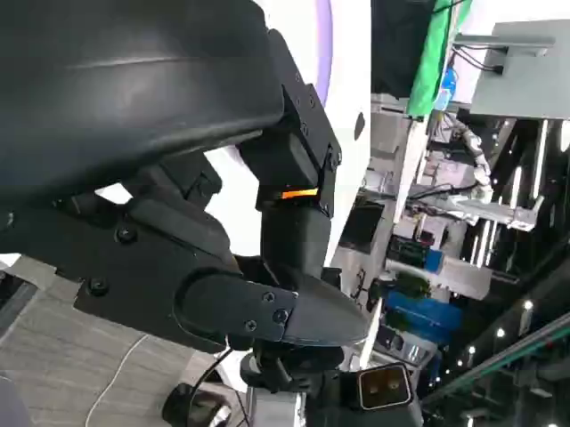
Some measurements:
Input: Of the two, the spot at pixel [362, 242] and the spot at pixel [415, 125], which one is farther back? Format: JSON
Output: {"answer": "spot at pixel [362, 242]"}
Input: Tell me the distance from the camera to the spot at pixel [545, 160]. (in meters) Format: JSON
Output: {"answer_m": 4.47}
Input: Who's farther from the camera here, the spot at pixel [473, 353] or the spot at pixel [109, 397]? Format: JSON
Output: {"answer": "spot at pixel [473, 353]"}
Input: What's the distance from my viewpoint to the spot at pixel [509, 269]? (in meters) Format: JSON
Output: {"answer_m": 4.76}
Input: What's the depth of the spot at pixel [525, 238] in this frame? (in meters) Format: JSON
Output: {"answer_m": 4.70}
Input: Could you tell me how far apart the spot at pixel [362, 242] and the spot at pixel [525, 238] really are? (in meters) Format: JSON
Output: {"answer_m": 3.17}
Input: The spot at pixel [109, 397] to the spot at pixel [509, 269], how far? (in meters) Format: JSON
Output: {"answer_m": 5.03}
